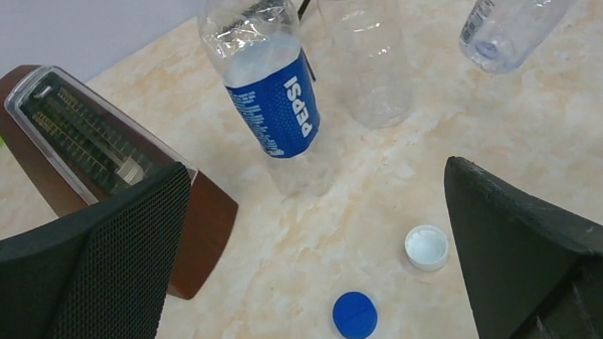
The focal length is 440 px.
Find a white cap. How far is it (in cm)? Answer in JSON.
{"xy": [427, 244], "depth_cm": 31.7}
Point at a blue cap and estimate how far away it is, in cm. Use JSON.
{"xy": [356, 317], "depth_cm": 29.8}
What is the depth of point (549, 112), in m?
0.38
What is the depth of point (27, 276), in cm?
6.3
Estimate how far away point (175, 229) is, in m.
0.13
